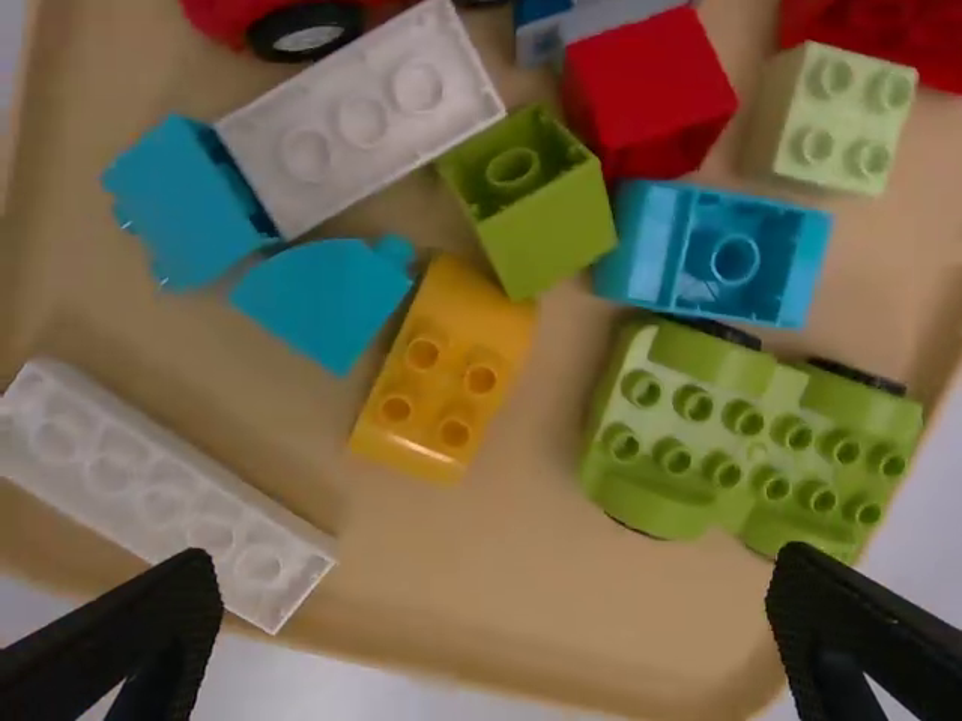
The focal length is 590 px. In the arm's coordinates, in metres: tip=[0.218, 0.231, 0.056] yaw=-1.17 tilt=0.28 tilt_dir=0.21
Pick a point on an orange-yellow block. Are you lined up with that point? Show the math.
Orange-yellow block: pixel (459, 352)
Going straight down, the gripper lands at: (482, 452)
Error right in the image ≈ -0.006 m
Error up in the image ≈ 0.027 m
Image right, in the arm's axes = (cos(yaw), sin(yaw)) = (cos(-1.17), sin(-1.17)) = (0.390, -0.921)
Image up, in the arm's axes = (-sin(yaw), cos(yaw)) = (0.921, 0.390)
Move = error right * image right + error up * image up = -0.006 * (0.390, -0.921) + 0.027 * (0.921, 0.390) = (0.023, 0.016) m
Target = tip + move = (0.218, 0.231) + (0.023, 0.016) = (0.241, 0.247) m
Distance to move = sqrt(0.023^2 + 0.016^2) = 0.028 m
Lined up (within 0.02 m)? 0.028 >= 0.02, so no
